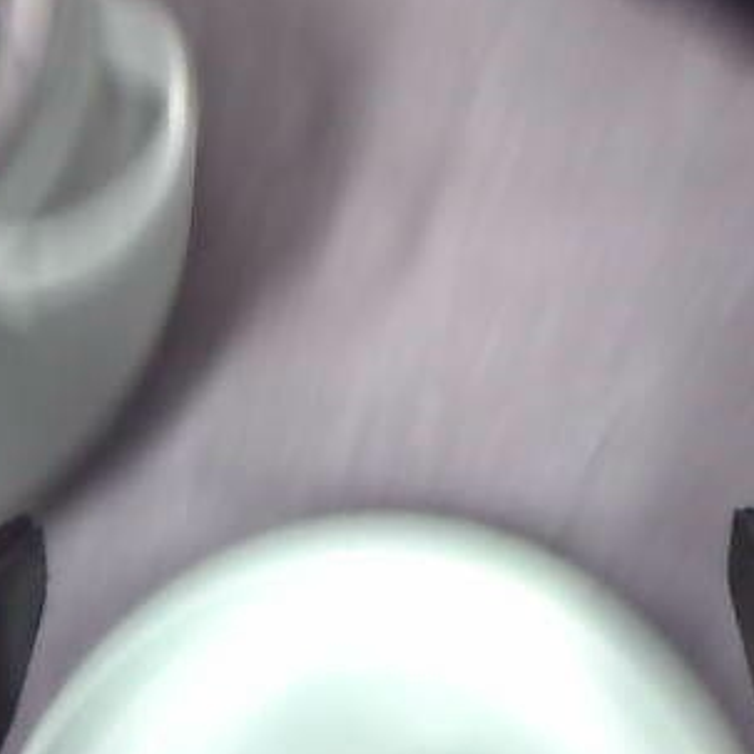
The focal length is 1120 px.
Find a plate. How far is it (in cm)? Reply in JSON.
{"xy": [342, 665], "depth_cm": 31.9}
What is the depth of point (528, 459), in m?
0.346
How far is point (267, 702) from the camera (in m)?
0.316
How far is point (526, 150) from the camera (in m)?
0.399
